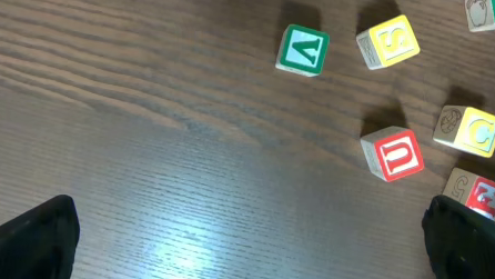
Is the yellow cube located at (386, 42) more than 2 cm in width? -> Yes.
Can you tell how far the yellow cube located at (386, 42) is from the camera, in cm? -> Around 25.8 cm.
